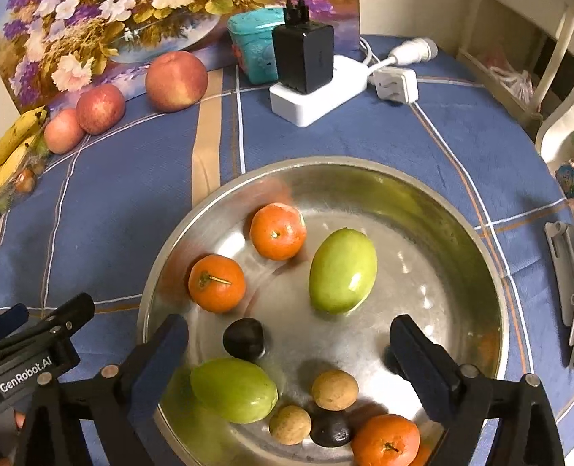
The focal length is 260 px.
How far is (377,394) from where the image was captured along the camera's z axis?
13.5cm

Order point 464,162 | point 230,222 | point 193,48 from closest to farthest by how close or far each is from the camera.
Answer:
point 230,222 < point 464,162 < point 193,48

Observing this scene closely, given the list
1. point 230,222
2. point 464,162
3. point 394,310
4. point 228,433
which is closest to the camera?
point 228,433

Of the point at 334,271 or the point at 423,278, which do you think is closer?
the point at 334,271

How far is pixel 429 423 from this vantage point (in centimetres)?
11.6

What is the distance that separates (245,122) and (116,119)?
0.658 ft

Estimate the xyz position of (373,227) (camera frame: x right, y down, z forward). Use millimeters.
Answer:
(63, -4, 181)

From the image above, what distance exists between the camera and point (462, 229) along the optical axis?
0.480 ft

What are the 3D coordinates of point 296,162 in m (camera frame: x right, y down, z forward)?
(0.007, -0.049, 0.175)

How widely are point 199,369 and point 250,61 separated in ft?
0.992

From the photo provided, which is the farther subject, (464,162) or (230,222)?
(464,162)

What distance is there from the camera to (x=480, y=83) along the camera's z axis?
28.5 cm

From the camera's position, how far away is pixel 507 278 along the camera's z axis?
6.09 inches

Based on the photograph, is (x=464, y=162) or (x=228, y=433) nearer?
(x=228, y=433)

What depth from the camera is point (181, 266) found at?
160 millimetres

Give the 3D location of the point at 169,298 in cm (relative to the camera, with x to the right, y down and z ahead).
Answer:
(-7.6, 4.2, 15.1)

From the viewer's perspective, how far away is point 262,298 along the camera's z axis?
0.169 m

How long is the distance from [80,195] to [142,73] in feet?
0.667

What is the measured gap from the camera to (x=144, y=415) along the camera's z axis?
2.32 inches

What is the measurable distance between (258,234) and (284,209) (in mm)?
23

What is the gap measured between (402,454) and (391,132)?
0.262 metres

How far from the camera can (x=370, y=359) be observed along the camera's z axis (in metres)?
0.146

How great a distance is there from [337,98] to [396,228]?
0.507 ft
